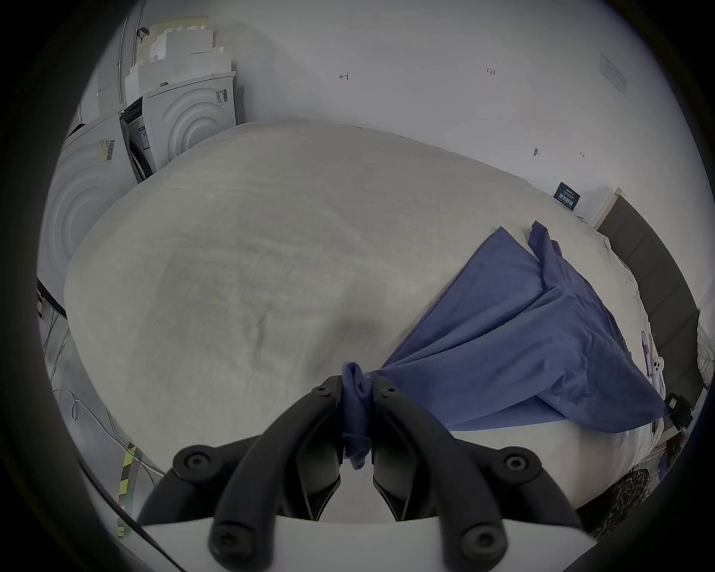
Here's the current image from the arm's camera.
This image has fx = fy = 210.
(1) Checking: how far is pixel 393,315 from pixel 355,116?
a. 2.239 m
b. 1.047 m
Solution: b
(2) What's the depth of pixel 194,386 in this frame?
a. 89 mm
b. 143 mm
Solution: b
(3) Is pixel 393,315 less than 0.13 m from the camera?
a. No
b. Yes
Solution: a
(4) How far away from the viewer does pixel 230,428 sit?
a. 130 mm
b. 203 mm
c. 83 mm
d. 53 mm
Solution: a
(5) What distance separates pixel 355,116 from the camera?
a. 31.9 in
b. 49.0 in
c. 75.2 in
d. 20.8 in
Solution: a
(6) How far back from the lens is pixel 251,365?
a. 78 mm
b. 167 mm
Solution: b
